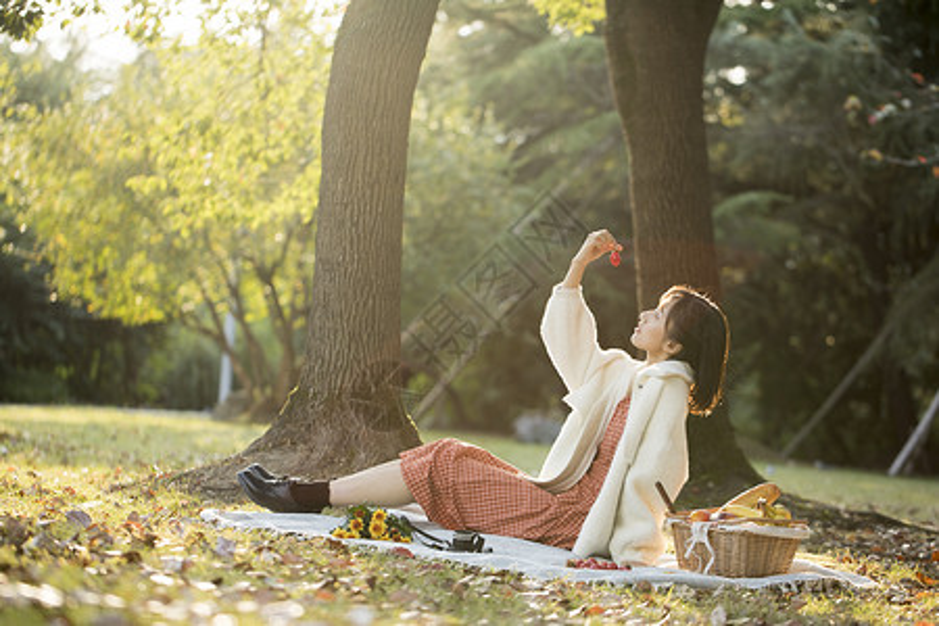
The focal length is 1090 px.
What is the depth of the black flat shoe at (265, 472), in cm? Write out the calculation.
Opposite edges: (244, 468), (288, 478)
True size across the line of sight ≈ 22.5 cm
Apparent size = √((288 - 244)² + (478 - 468)²) = 45 px
Depth = focal length · true size / apparent size = 1090 · 22.5 / 45 = 545.0 cm
